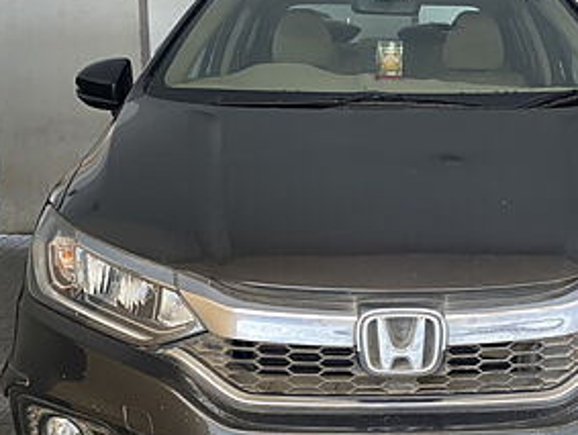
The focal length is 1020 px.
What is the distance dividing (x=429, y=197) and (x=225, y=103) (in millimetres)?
731

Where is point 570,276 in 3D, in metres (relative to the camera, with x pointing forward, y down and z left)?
(1.82, 0.11, -0.51)

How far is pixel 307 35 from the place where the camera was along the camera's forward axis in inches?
118

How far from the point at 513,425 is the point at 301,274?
18.4 inches

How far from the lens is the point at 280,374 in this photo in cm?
184

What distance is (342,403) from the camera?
1.80 m

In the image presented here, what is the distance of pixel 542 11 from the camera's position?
307cm

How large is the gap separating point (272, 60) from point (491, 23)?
648mm

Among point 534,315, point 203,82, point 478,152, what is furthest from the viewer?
point 203,82

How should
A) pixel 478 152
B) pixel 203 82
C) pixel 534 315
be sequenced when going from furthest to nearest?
pixel 203 82, pixel 478 152, pixel 534 315

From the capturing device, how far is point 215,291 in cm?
186

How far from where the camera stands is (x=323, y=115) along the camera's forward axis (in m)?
2.50

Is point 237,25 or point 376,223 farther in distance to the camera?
point 237,25

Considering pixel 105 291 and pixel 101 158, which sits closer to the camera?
pixel 105 291

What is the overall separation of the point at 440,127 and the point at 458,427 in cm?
86

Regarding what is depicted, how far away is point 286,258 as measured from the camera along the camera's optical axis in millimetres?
1889

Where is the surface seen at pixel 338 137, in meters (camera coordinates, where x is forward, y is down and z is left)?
(2.37, -0.18, -0.11)

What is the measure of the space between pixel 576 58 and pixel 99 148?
134 centimetres

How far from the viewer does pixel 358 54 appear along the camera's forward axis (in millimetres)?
2930

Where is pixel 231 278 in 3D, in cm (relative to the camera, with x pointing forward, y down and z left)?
(186, 11, 10)

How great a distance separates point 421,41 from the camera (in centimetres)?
295

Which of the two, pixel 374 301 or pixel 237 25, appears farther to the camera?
pixel 237 25

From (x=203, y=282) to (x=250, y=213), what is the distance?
8.9 inches
